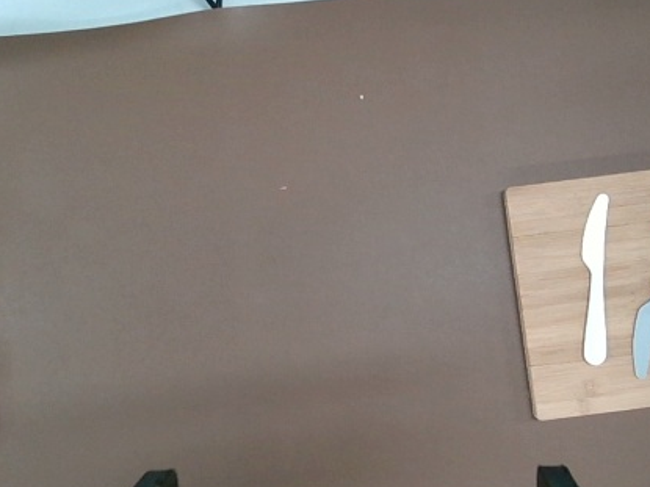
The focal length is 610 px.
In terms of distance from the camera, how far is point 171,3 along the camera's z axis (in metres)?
0.694

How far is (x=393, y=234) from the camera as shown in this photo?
0.630 meters

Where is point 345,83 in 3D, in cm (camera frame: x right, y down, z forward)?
(2.3, -17.0, 65.3)

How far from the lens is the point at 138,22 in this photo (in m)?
0.691

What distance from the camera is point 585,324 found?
0.580 m

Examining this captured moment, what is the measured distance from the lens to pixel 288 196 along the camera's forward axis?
0.648 meters

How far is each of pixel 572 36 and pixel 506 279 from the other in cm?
27.2

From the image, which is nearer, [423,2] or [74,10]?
[423,2]

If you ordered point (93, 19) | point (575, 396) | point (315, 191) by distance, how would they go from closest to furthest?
point (575, 396)
point (315, 191)
point (93, 19)

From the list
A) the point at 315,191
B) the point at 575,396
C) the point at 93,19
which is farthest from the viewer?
the point at 93,19

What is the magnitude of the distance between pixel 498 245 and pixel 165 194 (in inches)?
13.97

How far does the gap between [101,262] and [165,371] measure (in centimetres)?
13.4

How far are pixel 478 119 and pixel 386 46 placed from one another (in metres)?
0.128

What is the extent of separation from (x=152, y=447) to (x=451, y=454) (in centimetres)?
30.6

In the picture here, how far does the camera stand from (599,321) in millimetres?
577

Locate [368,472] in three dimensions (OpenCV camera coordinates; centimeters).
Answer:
(4.5, 23.2, 60.9)

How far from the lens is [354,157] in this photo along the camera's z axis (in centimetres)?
64.4

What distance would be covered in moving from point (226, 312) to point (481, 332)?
0.265 m

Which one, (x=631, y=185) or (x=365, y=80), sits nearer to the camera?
(x=631, y=185)

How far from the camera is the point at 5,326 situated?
67.3cm

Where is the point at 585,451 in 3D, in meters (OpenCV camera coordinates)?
(0.263, 0.212, 0.581)

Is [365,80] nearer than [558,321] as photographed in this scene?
No

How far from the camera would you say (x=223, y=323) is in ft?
2.111
